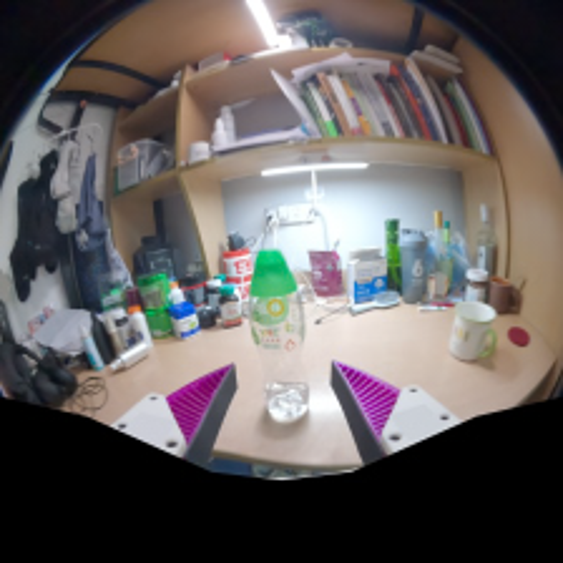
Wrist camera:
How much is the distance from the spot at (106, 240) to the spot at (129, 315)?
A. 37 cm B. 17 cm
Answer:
A.
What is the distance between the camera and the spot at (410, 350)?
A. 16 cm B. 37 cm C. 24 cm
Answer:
B.
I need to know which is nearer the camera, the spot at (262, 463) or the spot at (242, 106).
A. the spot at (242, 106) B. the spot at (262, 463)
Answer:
B.
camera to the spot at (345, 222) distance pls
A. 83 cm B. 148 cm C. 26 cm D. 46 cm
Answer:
A.
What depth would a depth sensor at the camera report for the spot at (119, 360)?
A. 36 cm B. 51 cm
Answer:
A.
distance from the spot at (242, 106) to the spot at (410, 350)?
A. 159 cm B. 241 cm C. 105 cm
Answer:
C.
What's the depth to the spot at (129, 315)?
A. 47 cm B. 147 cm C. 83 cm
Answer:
A.
